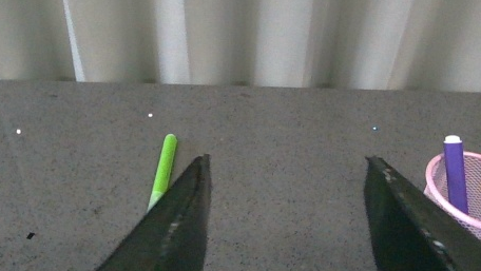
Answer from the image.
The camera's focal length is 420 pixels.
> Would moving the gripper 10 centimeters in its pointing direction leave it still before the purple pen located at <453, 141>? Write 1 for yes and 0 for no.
1
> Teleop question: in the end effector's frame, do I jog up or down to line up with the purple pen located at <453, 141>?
Down
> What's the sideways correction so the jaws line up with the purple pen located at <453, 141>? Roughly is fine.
Right by 18 centimeters
